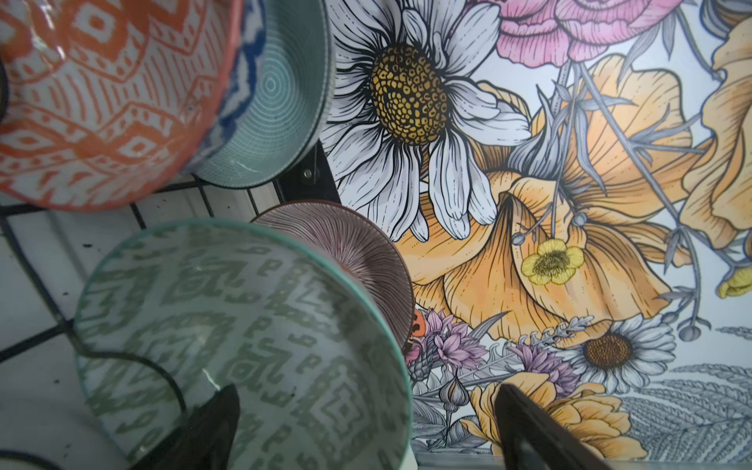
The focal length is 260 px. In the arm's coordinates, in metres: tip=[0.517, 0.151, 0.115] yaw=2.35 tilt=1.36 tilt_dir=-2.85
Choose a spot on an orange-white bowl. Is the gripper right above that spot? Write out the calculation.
Orange-white bowl: pixel (102, 102)
Where the gripper would land: (365, 400)
Gap right in the image ≈ -0.087 m
Gap up in the image ≈ 0.097 m
Image right, in the arm's axes = (cos(yaw), sin(yaw)) = (cos(2.35), sin(2.35)) = (-0.703, 0.711)
Image up, in the arm's axes = (-sin(yaw), cos(yaw)) = (-0.711, -0.703)
Move = gap right × image right + gap up × image up = -0.087 × (-0.703, 0.711) + 0.097 × (-0.711, -0.703) = (-0.008, -0.130) m
Goal = tip + move = (0.517, 0.151) + (-0.008, -0.130) = (0.509, 0.021) m
Length of the move = √((-0.008)² + (-0.130)²) = 0.130 m
Lined up (within 0.02 m)? 0.130 ≥ 0.02, so no
